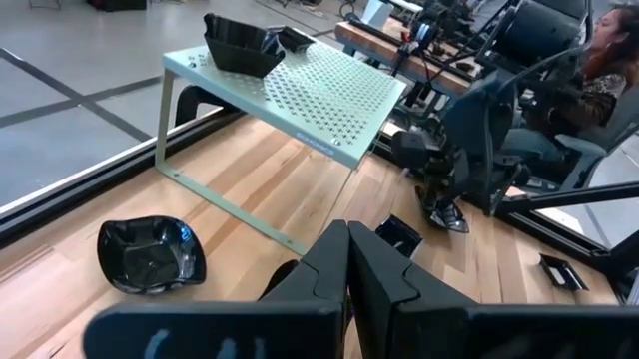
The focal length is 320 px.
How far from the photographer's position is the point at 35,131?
1.507 metres

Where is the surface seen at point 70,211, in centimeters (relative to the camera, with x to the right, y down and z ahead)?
(-25.6, 3.0, 32.6)

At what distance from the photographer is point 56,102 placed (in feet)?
5.599

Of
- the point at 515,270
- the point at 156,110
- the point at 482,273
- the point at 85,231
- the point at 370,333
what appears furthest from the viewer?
the point at 156,110

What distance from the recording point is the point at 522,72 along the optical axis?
314 mm

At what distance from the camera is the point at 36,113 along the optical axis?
1599mm

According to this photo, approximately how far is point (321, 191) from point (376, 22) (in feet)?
4.869

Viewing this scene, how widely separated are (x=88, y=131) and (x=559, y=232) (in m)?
1.962

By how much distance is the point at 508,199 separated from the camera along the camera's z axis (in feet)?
1.979

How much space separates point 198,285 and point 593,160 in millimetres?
1940

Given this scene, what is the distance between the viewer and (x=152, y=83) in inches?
85.39

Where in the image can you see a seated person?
(609,60)

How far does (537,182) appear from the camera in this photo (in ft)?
5.530

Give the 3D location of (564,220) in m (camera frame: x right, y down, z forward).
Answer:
(0.520, 0.083, 0.685)

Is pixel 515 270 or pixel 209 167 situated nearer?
pixel 209 167

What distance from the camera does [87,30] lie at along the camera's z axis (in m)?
2.430

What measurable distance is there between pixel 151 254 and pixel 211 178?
14.8cm

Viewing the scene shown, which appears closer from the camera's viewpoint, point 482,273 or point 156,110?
point 482,273
